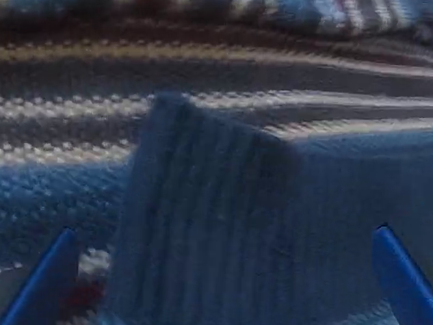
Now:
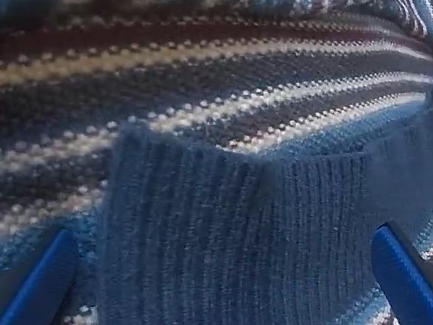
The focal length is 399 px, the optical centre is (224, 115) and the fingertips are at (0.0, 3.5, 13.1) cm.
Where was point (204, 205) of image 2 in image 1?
[220, 166]
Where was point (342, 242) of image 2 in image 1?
[362, 241]
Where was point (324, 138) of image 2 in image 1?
[352, 142]
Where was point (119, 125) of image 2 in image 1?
[157, 96]
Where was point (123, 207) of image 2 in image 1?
[149, 152]
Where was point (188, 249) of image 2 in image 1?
[201, 200]
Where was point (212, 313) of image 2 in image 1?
[216, 265]
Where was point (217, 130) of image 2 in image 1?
[241, 116]
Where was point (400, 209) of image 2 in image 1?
out of view
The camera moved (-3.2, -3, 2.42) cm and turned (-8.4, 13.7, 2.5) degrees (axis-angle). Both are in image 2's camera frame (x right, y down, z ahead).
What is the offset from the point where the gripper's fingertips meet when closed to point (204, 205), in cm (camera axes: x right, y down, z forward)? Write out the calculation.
Match in image 1: (220, 166)
Lens distortion: small
Corrected for the turn = (220, 166) rotated by (8.4, -13.7, -2.5) degrees = (124, 110)
Disparity in y = 110 - 205 = -95 px
Pixels from centre = 110 - 115 = -5 px
Depth = (focal length * move down - pixels from centre * move ahead) / disparity = (399 * (-3) - (-5) * 2.42) / (-95) = (-1197 - (-12.1)) / (-95) = -1184.9 / (-95) = 12.5 cm
Right of the camera = (x - centre x) * depth / focal length = (204 - 224) * 12.5 / 399 = -0.6 cm
Down from the camera = (y - centre y) * depth / focal length = (205 - 115) * 12.5 / 399 = 2.8 cm
Offset = (right, down, depth) - fingertips = (-0.6, 2.8, 12.5) - (0.0, 3.5, 13.1) = (-0.6, -0.7, -0.6) cm
Would closing now pinch that exact spot? yes
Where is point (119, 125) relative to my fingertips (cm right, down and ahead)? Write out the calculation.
Match in image 1: (157, 96)
Lens distortion: small
Corrected for the turn = (157, 96) rotated by (8.4, -13.7, -2.5) degrees = (48, 38)
Disparity in y = 38 - 125 = -87 px
Pixels from centre = 38 - 115 = -77 px
Depth = (focal length * move down - pixels from centre * move ahead) / disparity = (399 * (-3) - (-77) * 2.42) / (-87) = (-1197 - (-186.34)) / (-87) = -1010.66 / (-87) = 11.6 cm
Right of the camera = (x - centre x) * depth / focal length = (119 - 224) * 11.6 / 399 = -3.1 cm
Down from the camera = (y - centre y) * depth / focal length = (125 - 115) * 11.6 / 399 = 0.3 cm
Offset = (right, down, depth) - fingertips = (-3.1, 0.3, 11.6) - (0.0, 3.5, 13.1) = (-3.1, -3.2, -1.5) cm
Would closing now pinch that exact spot? no
